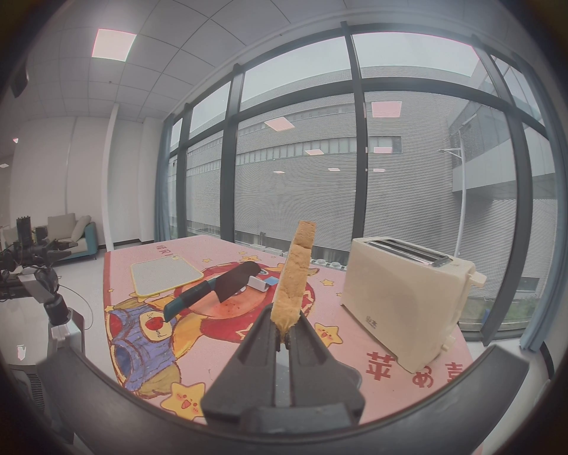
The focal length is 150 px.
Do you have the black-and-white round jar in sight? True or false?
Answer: false
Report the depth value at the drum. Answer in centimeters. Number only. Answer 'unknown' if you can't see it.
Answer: unknown
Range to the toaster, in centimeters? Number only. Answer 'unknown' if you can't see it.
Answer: 17.2
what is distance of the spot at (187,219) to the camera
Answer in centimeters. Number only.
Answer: 261.4
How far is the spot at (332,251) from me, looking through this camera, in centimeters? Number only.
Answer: 123.0
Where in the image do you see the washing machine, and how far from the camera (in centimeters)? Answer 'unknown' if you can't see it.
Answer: unknown
